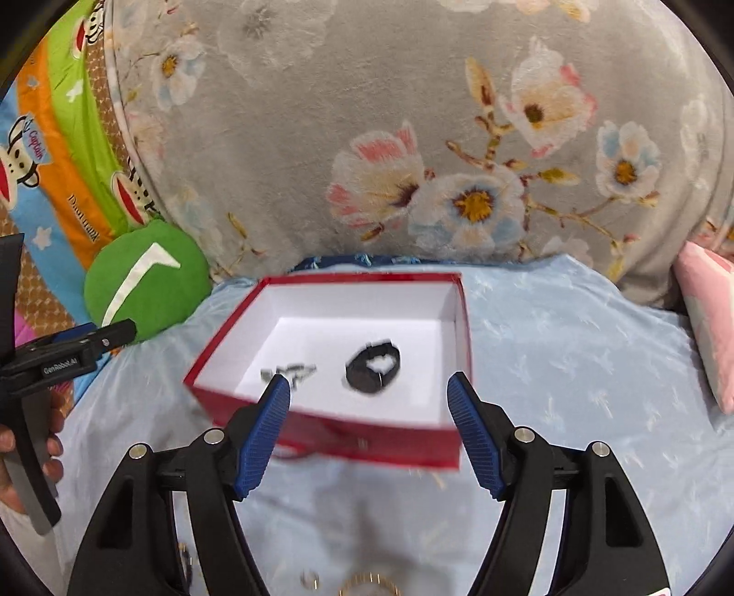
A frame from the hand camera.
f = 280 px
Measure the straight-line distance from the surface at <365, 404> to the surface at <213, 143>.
53.1 cm
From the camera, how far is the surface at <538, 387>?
32.7 cm
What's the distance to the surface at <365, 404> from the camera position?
34.6 cm
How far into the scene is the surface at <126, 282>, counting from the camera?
49.3 cm
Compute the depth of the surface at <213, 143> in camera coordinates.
41.7 cm
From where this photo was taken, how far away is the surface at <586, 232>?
41.1 cm
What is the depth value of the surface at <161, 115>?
36.8 cm
